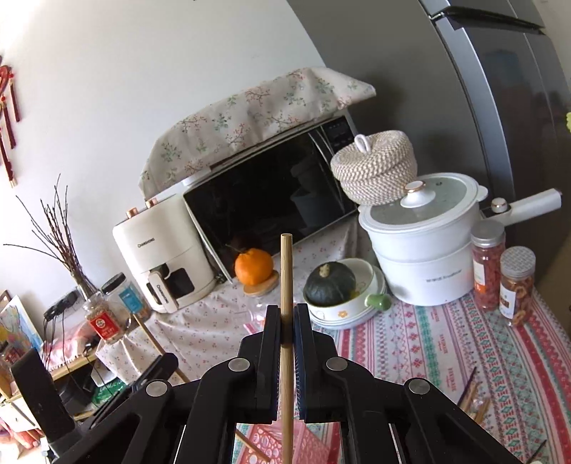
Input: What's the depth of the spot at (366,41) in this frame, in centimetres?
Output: It's about 58.1 centimetres away.
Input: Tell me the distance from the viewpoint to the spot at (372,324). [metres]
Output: Around 0.475 metres.
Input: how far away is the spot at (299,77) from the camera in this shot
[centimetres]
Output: 55.5 centimetres from the camera.
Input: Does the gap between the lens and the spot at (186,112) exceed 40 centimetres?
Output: Yep
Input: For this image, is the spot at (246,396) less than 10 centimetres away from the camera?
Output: Yep
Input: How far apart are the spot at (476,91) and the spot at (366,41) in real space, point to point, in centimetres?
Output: About 37.4 centimetres.
